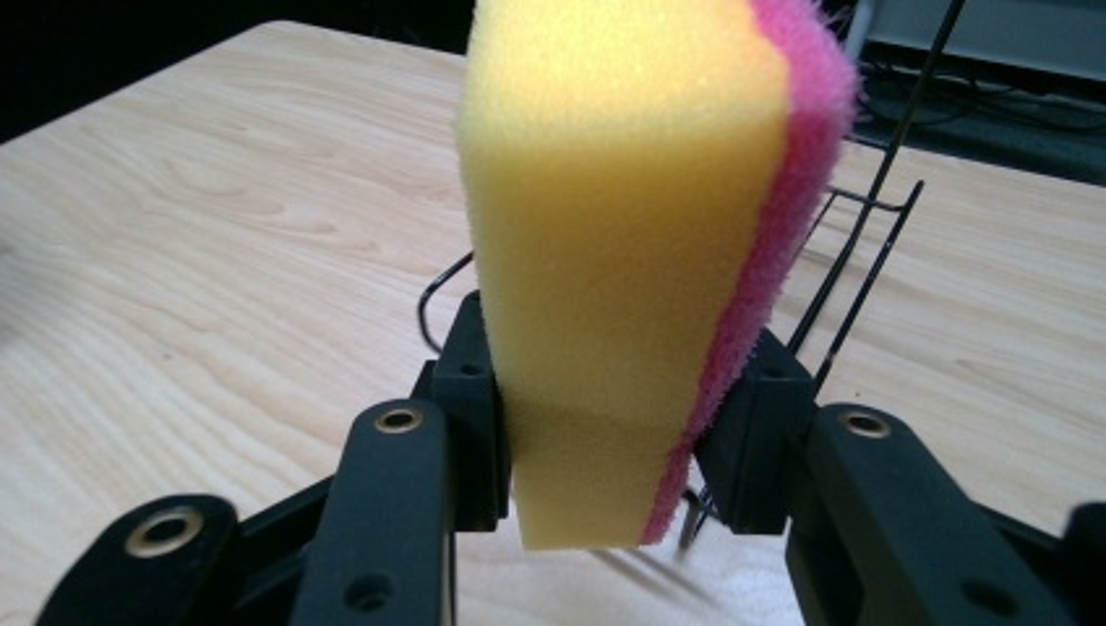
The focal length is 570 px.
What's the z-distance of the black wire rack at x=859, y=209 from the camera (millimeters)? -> About 326 mm from the camera.
